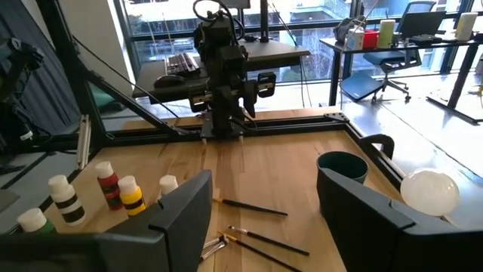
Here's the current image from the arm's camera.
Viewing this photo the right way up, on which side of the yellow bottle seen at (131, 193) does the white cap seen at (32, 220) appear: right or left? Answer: Left.
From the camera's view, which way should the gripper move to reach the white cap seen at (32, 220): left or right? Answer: Left.
